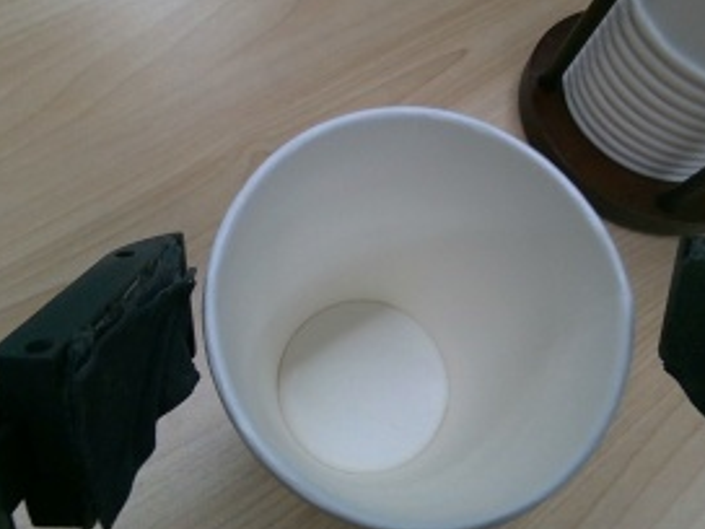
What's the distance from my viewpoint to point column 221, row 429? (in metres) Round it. 0.17m, roughly.
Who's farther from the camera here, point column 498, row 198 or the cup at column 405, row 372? The cup at column 405, row 372 is more distant.
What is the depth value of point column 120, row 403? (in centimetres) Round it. 7cm.
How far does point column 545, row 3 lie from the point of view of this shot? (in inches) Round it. 10in or so.
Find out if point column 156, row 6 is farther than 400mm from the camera No.
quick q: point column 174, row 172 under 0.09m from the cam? No.
